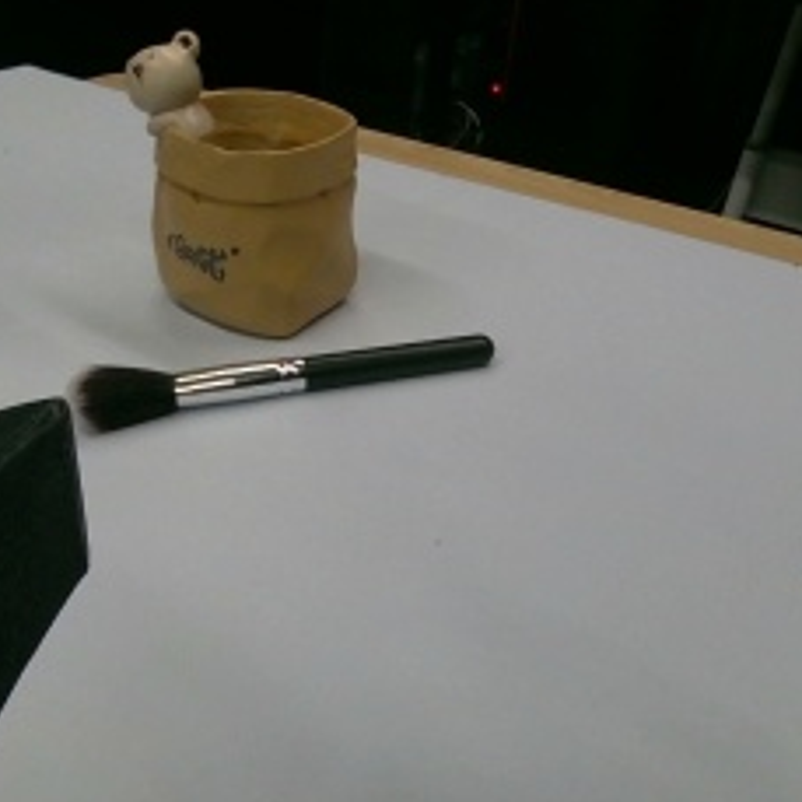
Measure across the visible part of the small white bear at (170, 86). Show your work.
Physical size ≈ 2.5 cm
Edge pixels: (131, 94), (200, 81)
Apparent size = √((200 - 131)² + (94 - 81)²) = 70 px
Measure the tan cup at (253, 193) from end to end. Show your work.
Physical size ≈ 10.0 cm
Edge pixels: (253, 92), (253, 330)
Apparent size = 330 - 92 = 238 px
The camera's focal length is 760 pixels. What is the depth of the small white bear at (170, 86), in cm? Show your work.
Distance from the camera = focal length × physical size / apparent size = 760 × 2.5 / 70 = 27.1 cm
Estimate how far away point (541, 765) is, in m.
0.168
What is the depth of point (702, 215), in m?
0.473
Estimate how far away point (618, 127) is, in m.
1.616
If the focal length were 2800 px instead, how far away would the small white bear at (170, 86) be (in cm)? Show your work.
Distance from the camera = focal length × physical size / apparent size = 2800 × 2.5 / 70 = 100.0 cm
